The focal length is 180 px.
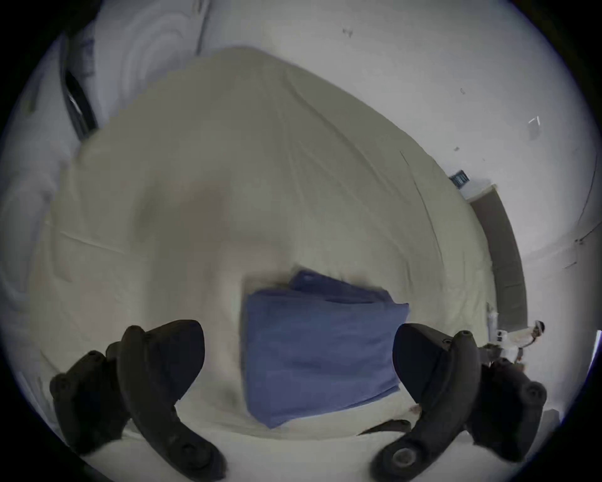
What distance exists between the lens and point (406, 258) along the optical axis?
1.130 ft

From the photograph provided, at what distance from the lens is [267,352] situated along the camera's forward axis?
0.587 feet

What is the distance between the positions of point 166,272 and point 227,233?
9.1 cm

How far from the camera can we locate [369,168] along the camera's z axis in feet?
1.312

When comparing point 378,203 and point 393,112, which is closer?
point 378,203

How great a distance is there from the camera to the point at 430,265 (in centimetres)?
38.8

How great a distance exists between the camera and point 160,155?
0.199 m

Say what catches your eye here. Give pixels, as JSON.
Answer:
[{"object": "folded shirt", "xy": [321, 351]}]

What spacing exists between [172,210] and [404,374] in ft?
0.898

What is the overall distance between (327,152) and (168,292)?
14.78 inches

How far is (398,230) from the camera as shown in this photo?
1.190 feet

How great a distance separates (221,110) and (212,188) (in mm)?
201

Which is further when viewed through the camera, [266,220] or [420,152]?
[420,152]

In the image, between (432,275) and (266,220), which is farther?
(432,275)

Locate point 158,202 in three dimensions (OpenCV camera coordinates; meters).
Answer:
(-0.189, -0.051, 0.182)

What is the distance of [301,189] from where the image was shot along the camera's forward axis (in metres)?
0.282

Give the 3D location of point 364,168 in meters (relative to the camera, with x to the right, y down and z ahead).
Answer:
(0.154, -0.179, 0.392)

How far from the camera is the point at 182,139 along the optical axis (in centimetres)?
22.2
